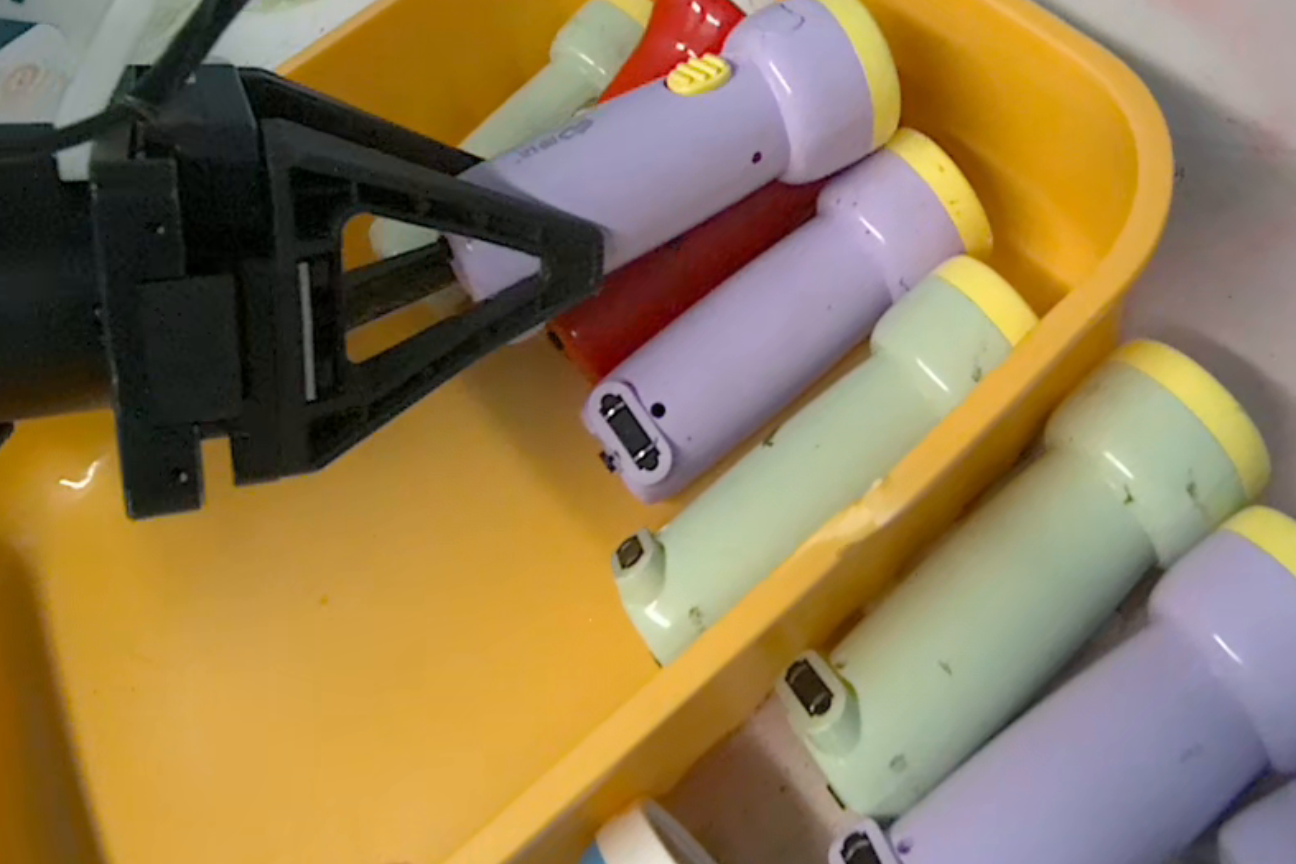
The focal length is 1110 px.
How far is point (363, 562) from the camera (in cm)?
33.5
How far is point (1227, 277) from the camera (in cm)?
32.4
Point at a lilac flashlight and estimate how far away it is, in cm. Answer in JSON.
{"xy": [702, 120], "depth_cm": 30.0}
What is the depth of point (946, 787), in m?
0.23
